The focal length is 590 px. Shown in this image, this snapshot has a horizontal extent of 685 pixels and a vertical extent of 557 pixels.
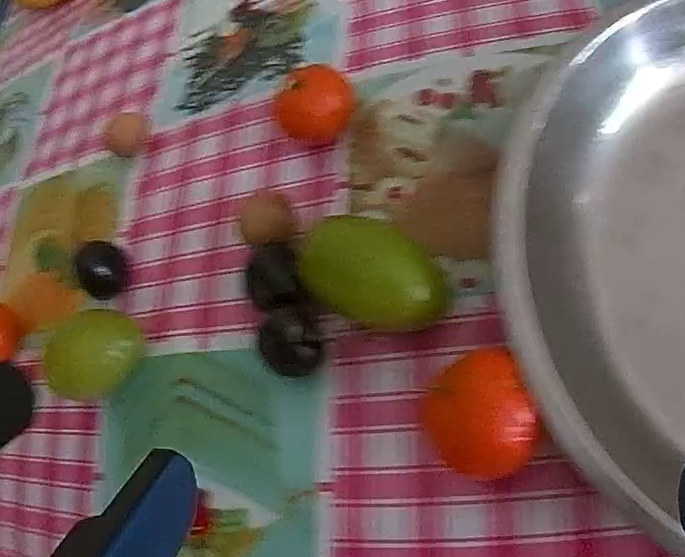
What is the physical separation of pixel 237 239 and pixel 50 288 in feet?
0.442

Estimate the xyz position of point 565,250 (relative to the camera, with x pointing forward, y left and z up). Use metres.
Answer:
(0.191, -0.076, 0.010)

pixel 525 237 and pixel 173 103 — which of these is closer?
pixel 525 237

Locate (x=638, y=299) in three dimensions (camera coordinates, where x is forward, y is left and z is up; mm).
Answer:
(186, -103, -7)

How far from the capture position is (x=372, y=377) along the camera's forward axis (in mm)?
217

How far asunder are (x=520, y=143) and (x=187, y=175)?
0.587ft

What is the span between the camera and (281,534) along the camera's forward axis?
0.207 meters

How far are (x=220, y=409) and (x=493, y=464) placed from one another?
0.400 feet

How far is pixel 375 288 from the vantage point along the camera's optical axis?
0.198m

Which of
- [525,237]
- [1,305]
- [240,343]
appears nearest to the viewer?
[525,237]

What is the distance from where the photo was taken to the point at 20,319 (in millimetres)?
318

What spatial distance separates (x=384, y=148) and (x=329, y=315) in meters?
0.078

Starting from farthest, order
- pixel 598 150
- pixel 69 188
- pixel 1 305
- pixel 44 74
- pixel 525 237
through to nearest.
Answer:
pixel 44 74 > pixel 69 188 > pixel 1 305 > pixel 598 150 > pixel 525 237

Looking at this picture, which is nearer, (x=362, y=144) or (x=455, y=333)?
(x=455, y=333)

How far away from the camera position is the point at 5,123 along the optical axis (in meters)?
0.421

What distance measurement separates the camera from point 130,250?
0.296 m

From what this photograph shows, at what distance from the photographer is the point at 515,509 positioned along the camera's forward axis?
17.8 centimetres

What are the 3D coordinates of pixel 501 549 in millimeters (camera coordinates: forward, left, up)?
(175, -51, -91)

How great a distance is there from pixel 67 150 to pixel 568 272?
12.83 inches

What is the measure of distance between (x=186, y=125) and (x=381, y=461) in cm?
21.4

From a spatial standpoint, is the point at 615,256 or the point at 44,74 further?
the point at 44,74

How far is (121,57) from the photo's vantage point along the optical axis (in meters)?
0.374

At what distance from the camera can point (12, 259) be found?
1.128 ft
